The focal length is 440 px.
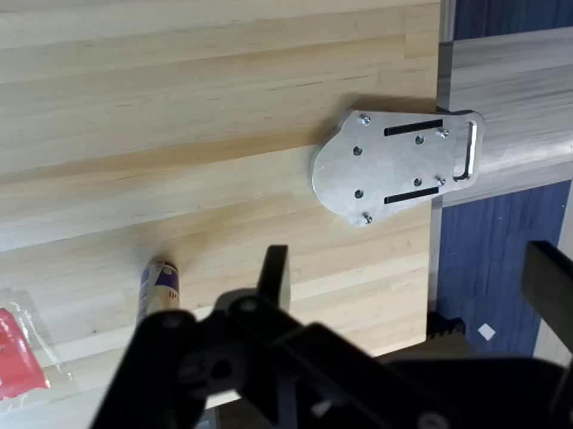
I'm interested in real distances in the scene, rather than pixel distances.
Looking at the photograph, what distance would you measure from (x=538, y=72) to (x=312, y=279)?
126.3 centimetres

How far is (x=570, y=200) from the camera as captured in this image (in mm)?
1774

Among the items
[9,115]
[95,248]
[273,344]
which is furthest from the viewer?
[95,248]

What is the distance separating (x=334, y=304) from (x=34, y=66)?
536 mm

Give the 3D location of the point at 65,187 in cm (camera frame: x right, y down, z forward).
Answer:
(-26.8, -3.2, 56.0)

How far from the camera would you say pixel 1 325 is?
0.625 meters

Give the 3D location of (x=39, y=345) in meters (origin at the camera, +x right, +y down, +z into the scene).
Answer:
(-0.348, 0.187, 0.651)

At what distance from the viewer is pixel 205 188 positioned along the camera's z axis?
602 mm

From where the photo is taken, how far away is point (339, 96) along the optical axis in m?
0.583

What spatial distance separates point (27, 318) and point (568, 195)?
1924 millimetres

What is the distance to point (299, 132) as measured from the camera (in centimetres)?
59.4

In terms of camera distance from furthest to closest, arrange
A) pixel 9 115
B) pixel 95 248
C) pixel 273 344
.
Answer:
pixel 95 248, pixel 9 115, pixel 273 344

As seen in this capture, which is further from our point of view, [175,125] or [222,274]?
[222,274]

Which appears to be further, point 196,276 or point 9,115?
point 196,276

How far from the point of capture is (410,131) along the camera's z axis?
2.051ft

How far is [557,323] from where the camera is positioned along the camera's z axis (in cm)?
13.1

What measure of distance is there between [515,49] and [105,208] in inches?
54.79

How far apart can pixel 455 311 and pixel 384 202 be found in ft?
4.785

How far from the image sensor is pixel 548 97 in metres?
1.505

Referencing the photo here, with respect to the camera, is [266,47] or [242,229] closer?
[266,47]

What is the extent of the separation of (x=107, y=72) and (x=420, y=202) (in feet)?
1.541

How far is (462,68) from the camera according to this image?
4.567ft

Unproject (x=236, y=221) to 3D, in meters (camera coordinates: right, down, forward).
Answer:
(-0.070, 0.011, 0.637)
